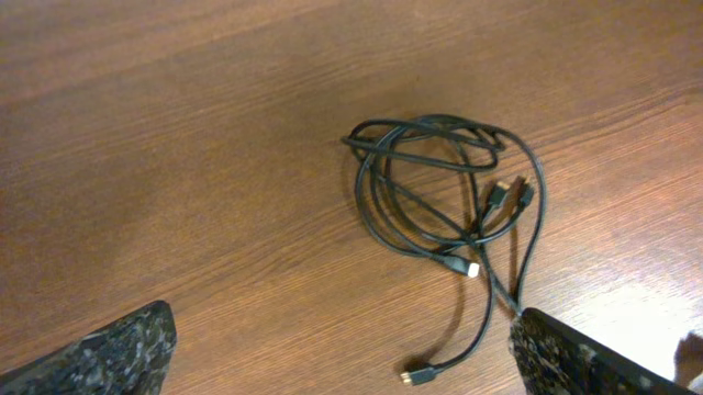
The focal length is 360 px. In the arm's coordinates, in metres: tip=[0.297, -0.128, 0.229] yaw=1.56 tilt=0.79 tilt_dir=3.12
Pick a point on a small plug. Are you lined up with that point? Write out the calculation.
Small plug: at (419, 376)
Where the gripper would land if lowered vertically: (345, 322)
Gap right in the image ≈ 0.062 m
Gap up in the image ≈ -0.043 m
Image right, in the arm's axes = (cos(yaw), sin(yaw)) = (cos(1.56), sin(1.56)) = (0.011, 1.000)
Image up, in the arm's axes = (-sin(yaw), cos(yaw)) = (-1.000, 0.011)
Move = gap right * image right + gap up * image up = 0.062 * (0.011, 1.000) + (-0.043) * (-1.000, 0.011) = (0.044, 0.062) m
New position = tip + move = (0.297, -0.128) + (0.044, 0.062) = (0.341, -0.066) m
Length of the move = sqrt(0.044^2 + 0.062^2) = 0.076 m
Lined up (within 0.02 m)? 0.076 >= 0.02, so no
